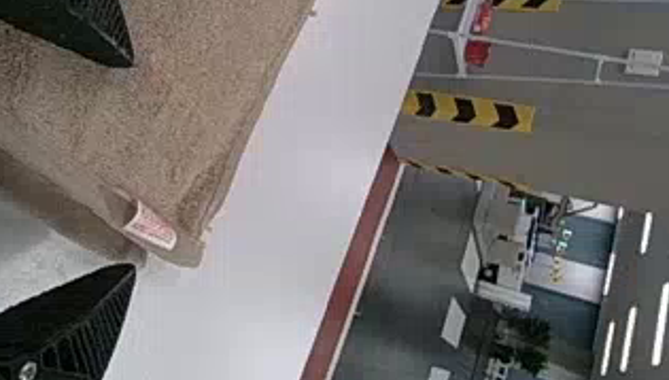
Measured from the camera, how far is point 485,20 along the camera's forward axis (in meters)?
2.071

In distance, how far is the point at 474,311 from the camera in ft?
28.457

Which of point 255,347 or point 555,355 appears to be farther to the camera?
point 555,355

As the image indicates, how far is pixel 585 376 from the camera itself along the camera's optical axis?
12814mm

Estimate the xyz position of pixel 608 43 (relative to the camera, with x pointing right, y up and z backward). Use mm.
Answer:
(1216, 655, -2074)

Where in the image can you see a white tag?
(151, 226)

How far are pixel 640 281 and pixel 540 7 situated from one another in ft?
29.456

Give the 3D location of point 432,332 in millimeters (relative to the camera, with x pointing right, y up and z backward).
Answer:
(1131, -1655, -5560)

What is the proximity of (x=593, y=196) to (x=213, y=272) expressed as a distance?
266.5 cm

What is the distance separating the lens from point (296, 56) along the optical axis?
31.3 cm

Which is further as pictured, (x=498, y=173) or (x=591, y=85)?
(x=498, y=173)

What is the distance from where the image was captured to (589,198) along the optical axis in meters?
2.564

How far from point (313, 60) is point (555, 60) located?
2.129m

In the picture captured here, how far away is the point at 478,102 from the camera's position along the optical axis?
7.115ft

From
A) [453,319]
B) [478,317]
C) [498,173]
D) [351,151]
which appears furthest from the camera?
[478,317]

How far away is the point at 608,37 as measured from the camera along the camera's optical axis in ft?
6.831

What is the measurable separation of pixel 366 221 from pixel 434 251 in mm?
2064

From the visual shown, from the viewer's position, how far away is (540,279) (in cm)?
1333.1
